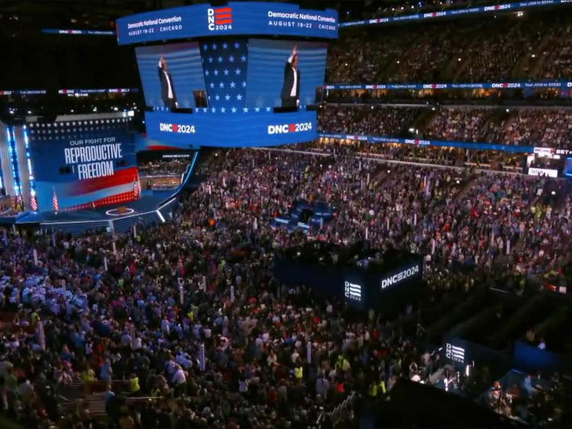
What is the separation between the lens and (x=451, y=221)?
76.8ft

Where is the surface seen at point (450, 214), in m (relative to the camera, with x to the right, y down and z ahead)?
(7.15, -0.01, 24.13)

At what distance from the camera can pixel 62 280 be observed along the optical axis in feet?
47.3

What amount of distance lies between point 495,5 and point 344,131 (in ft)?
37.6

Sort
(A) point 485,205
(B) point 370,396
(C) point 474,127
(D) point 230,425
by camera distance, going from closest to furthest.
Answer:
(D) point 230,425 < (B) point 370,396 < (A) point 485,205 < (C) point 474,127

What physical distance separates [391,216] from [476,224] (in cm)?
405

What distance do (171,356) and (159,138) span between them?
7444 millimetres

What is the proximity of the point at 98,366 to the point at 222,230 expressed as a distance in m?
14.5

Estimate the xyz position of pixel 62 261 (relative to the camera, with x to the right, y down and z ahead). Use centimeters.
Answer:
(-715, 149, 1756)

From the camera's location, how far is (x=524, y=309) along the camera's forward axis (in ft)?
52.2

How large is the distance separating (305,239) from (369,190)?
805 cm

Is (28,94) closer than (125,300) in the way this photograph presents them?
No

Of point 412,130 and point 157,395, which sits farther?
point 412,130

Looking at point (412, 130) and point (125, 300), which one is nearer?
point (125, 300)

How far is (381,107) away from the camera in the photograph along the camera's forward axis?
3673 cm

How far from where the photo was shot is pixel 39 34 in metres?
38.4

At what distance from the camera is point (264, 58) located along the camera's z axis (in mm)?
13860

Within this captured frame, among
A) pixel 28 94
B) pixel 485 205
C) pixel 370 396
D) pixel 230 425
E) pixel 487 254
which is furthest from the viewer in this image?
pixel 28 94

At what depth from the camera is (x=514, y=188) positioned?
2632 centimetres

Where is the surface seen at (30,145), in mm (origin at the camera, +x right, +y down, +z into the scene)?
(-13522, -3637, 29003)

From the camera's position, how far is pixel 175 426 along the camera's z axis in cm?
810

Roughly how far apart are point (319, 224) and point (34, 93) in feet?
82.2

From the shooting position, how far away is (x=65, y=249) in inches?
792
